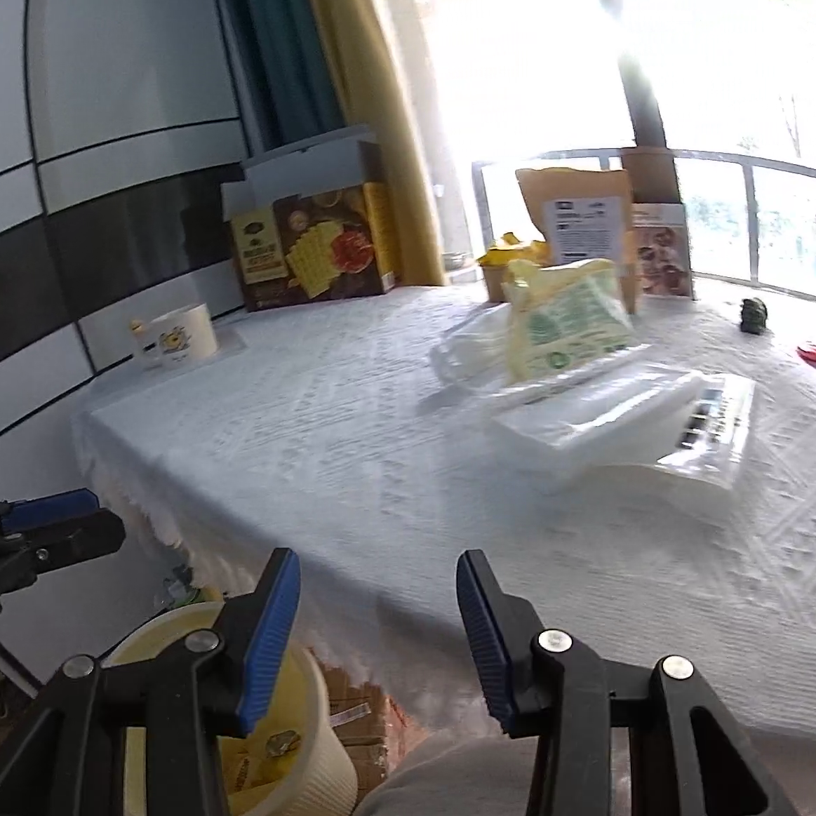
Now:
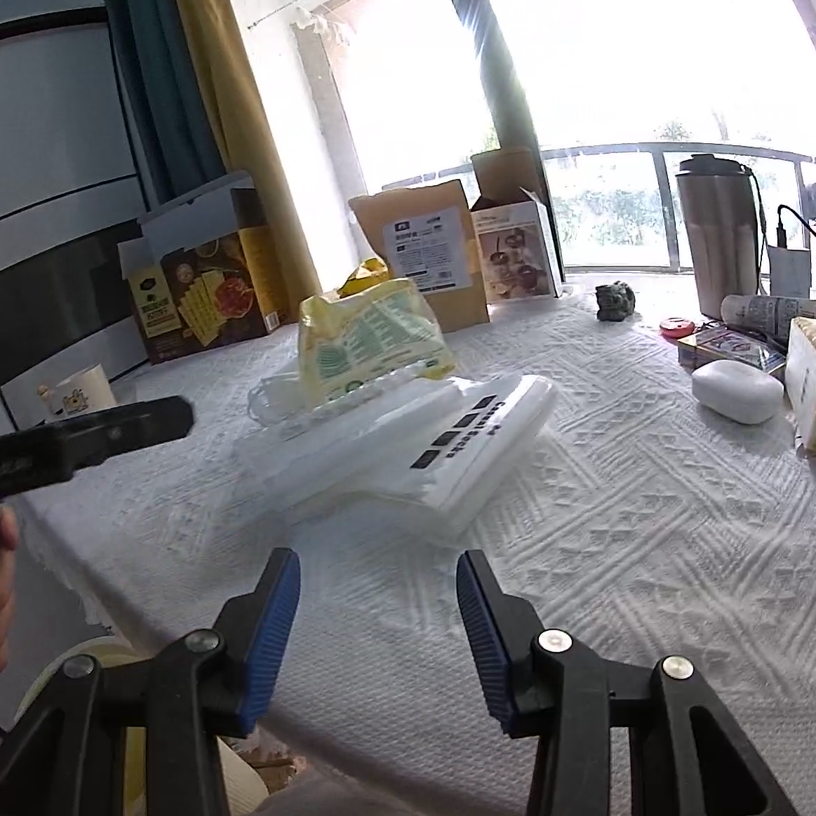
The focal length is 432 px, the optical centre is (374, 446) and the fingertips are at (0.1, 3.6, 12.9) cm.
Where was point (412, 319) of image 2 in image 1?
[610, 301]
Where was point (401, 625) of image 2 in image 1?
[708, 595]
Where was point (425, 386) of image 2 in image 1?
[649, 370]
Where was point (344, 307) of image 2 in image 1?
[553, 276]
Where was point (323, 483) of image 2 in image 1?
[595, 454]
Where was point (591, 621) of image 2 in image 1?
out of view
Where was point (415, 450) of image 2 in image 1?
[673, 431]
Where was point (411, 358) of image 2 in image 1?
[605, 338]
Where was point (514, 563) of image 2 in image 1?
[770, 542]
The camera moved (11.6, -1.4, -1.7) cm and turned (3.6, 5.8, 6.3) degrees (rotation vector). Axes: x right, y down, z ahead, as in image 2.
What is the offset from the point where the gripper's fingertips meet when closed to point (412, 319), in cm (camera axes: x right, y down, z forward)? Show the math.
Match in image 1: (610, 301)
Lens distortion: too large to triangulate
Estimated depth: about 33.5 cm
Right of the camera: about 3.0 cm
Down from the camera: about -10.2 cm
Offset = (right, down, depth) - fingertips = (3.0, -10.2, 33.5) - (0.1, 3.6, 12.9) = (2.9, -13.8, 20.6) cm
Between the fingers? no
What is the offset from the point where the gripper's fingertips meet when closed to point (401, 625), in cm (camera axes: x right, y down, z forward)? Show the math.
Match in image 1: (708, 595)
Lens distortion: too large to triangulate
Estimated depth: about 15.2 cm
Right of the camera: about 1.0 cm
Down from the camera: about 6.7 cm
Offset = (right, down, depth) - fingertips = (1.0, 6.7, 15.2) - (0.1, 3.6, 12.9) = (0.9, 3.1, 2.3) cm
Between the fingers? no
